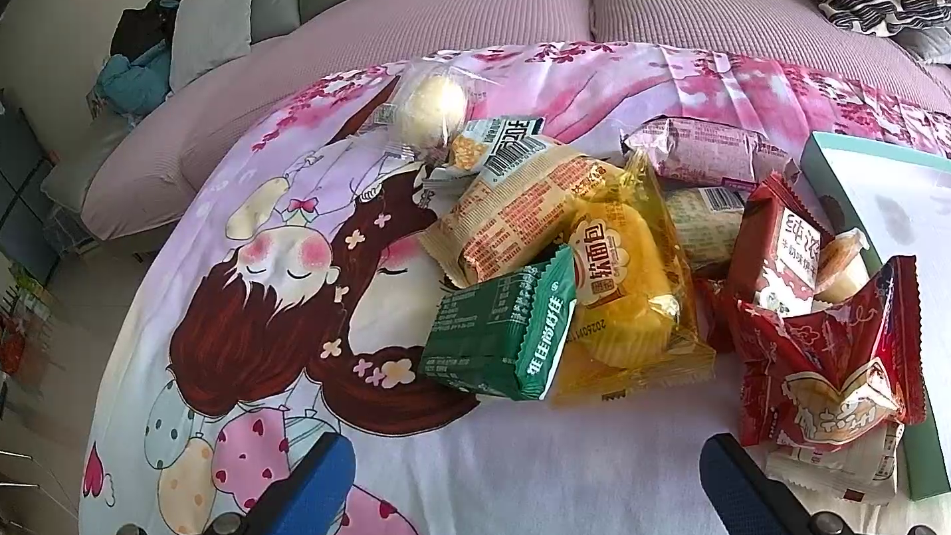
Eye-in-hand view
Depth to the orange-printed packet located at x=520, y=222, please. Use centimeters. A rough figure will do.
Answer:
19 cm
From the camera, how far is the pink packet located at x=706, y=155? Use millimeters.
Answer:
188 mm
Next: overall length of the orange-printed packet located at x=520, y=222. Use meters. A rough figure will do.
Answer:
0.09 m
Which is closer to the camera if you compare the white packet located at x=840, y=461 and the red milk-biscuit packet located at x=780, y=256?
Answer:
the white packet
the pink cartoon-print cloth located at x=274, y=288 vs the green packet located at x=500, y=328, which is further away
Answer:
the pink cartoon-print cloth
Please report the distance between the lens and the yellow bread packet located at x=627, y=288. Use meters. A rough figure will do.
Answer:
0.15 m
